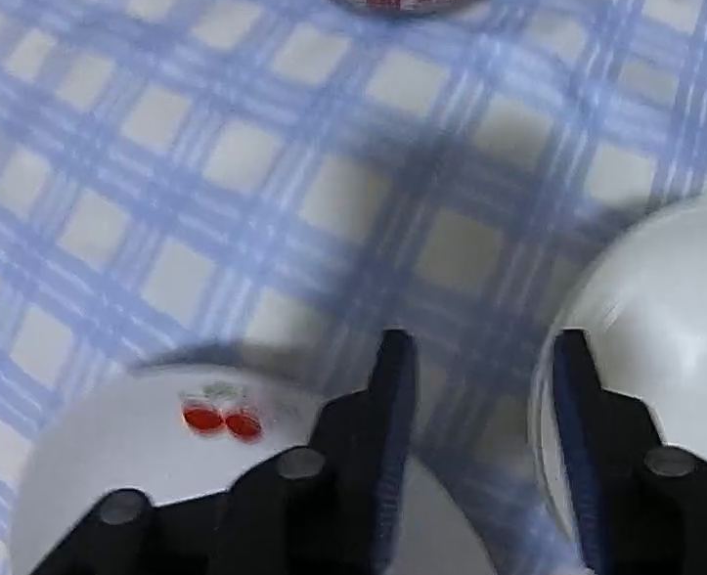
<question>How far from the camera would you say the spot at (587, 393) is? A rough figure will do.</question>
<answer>10 cm.</answer>
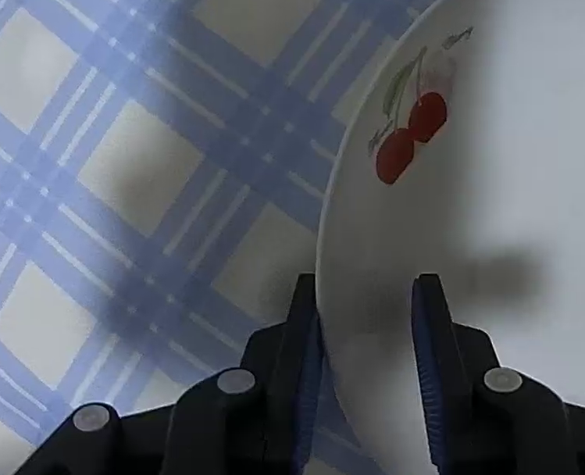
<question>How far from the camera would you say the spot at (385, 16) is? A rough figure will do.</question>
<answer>12 cm.</answer>
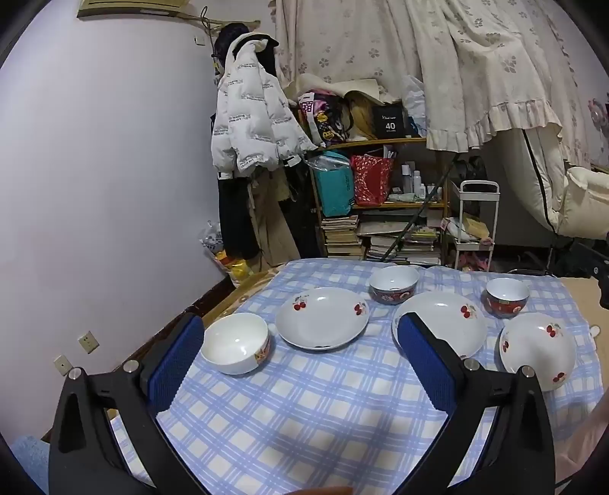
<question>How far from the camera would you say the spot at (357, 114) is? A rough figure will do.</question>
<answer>98 cm.</answer>
